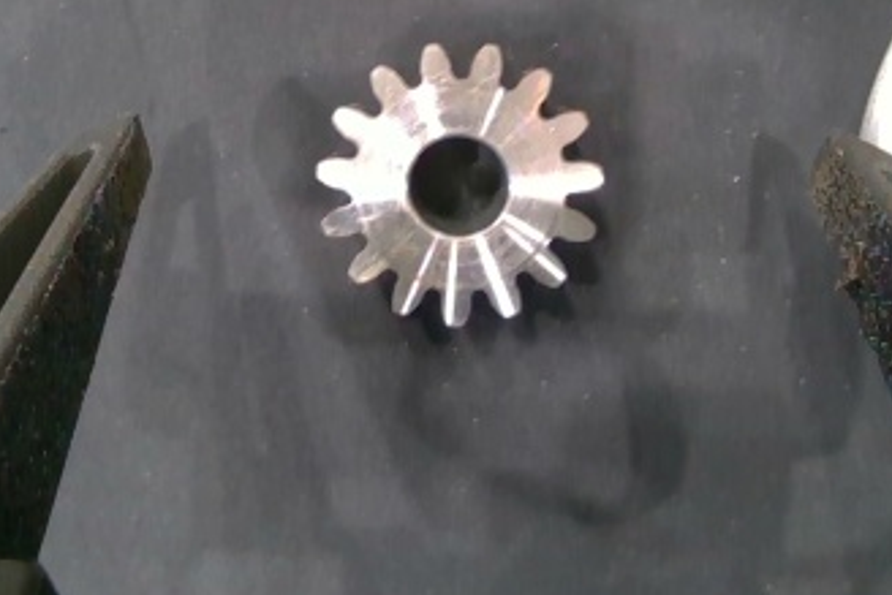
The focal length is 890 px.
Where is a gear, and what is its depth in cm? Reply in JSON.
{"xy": [458, 180], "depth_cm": 13.6}
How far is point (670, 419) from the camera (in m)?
0.160
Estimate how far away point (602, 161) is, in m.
0.155
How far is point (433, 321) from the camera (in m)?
0.159
